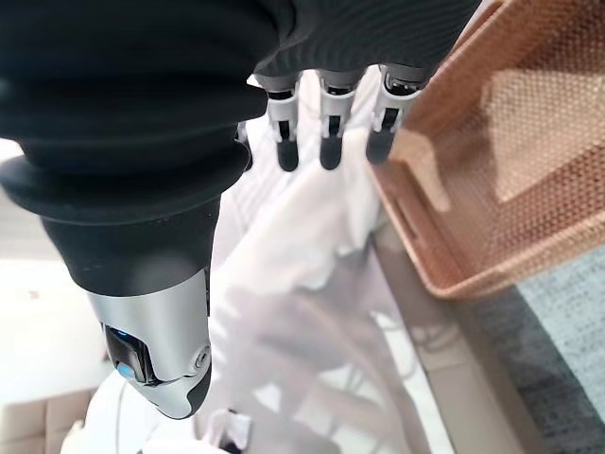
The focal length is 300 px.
Prompt: Tell me the distance between the camera and the spot at <512, 65>. Answer in m. A rough figure will do. Digits only.
Response: 0.42

Prompt: Tell me the distance between the camera and the spot at <537, 374>. Answer in m. A rough figure will do. Digits only.
Response: 0.48

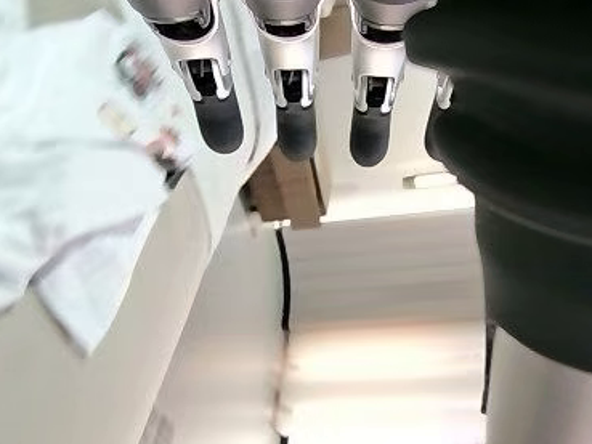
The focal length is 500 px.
Prompt: Tell me the distance between the camera and the spot at <5, 359>. Answer in m. A rough figure will do. Digits only.
Response: 0.36

Prompt: Tell me the distance between the camera and the spot at <223, 93>. Answer in m. A rough figure will do. Digits only.
Response: 0.16

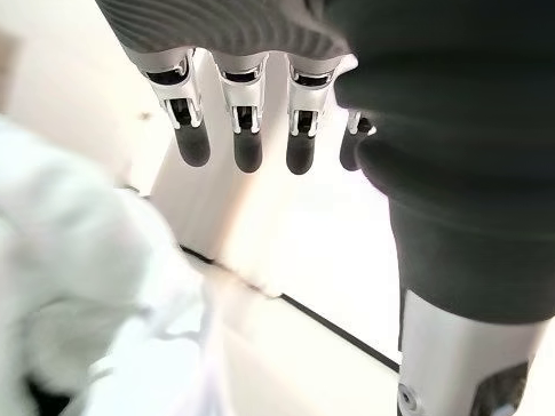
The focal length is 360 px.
Prompt: Tell me the distance between the camera and the spot at <231, 66>. Answer in m. A rough figure will do. Digits only.
Response: 0.11

Prompt: Tell me the distance between the camera and the spot at <258, 36>. Answer in m. A rough figure will do. Digits only.
Response: 0.09

